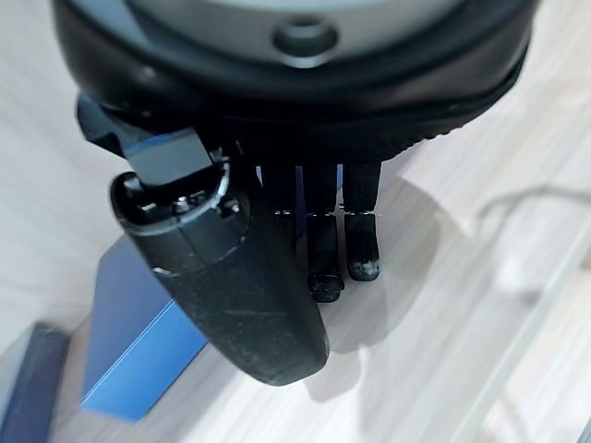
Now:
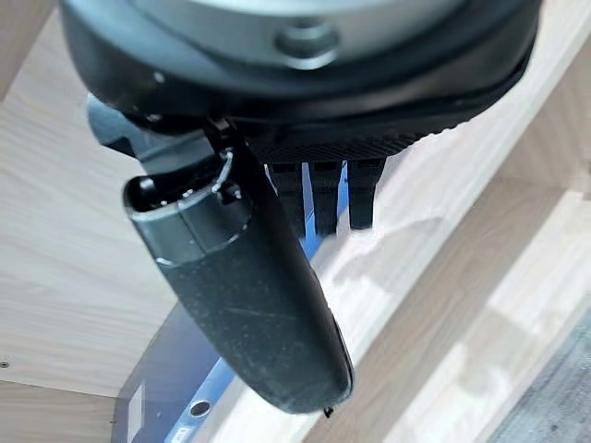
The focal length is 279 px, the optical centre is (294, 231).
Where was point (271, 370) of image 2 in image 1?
on the gripper
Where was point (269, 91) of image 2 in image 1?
on the gripper
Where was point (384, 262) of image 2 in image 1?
[437, 419]
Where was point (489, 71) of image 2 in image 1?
on the gripper
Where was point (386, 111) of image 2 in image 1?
on the gripper
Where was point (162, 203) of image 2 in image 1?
on the gripper
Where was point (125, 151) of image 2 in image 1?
on the gripper
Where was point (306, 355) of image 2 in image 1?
on the gripper
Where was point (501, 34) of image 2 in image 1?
on the gripper
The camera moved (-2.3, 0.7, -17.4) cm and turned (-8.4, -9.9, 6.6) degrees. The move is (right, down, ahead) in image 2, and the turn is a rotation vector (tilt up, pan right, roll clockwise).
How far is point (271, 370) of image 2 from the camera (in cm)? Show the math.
Same point in image 1: it moves with the camera, so can't triangulate
Depth by eye: about 6.4 cm
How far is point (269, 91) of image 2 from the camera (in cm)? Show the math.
Same point in image 1: it moves with the camera, so can't triangulate
Depth by eye: about 4.7 cm
